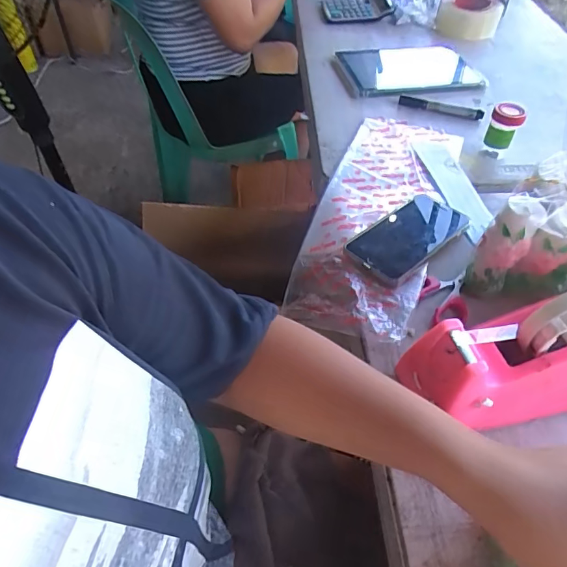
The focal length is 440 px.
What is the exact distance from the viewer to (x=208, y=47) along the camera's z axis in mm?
1008

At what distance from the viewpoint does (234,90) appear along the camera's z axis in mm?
1117

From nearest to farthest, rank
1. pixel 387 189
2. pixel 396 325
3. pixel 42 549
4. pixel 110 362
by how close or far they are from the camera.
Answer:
pixel 42 549 → pixel 110 362 → pixel 396 325 → pixel 387 189

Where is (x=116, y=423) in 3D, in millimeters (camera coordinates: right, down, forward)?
(-82, 69, 215)

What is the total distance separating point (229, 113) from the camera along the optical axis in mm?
1167

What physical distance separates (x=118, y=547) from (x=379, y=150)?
1.930ft

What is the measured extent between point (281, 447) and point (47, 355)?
1.306ft

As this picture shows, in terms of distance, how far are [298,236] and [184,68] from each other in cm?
54.7

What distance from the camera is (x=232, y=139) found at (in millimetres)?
1264

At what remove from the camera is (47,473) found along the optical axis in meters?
0.18

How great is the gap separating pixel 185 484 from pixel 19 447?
3.86 inches

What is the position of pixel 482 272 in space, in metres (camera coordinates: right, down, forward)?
(0.208, -0.012, 0.454)

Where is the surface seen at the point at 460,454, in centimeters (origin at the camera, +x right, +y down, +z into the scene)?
(9.6, 9.2, 23.5)

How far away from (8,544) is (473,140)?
0.78 metres

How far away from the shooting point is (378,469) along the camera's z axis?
371 millimetres

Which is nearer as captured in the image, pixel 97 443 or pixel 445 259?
pixel 97 443

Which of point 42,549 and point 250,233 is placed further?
point 250,233

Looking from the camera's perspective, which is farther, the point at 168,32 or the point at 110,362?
the point at 168,32

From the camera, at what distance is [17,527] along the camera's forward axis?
0.542 feet

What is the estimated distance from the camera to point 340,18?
3.120ft

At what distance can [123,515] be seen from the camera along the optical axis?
0.662 feet

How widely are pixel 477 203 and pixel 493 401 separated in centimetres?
32.9

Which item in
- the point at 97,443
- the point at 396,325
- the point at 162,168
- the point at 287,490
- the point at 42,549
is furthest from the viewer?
the point at 162,168
